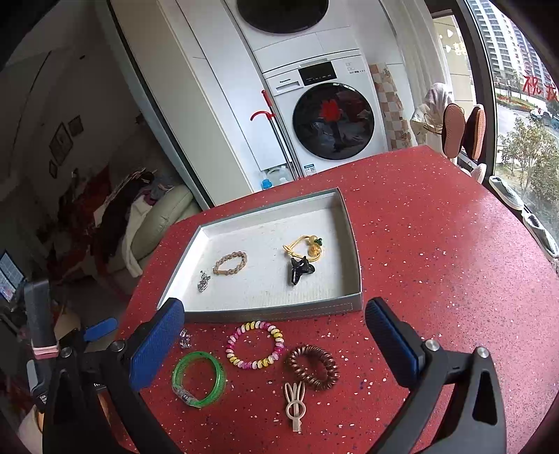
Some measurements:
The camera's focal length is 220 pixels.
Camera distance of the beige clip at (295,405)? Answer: Maybe 157 millimetres.
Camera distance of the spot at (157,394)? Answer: Maybe 207 millimetres.
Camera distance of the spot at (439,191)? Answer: Maybe 286 millimetres.
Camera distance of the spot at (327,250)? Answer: Maybe 296 millimetres.
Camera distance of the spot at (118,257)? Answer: Maybe 1013 millimetres.
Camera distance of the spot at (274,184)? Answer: Maybe 1348 millimetres.
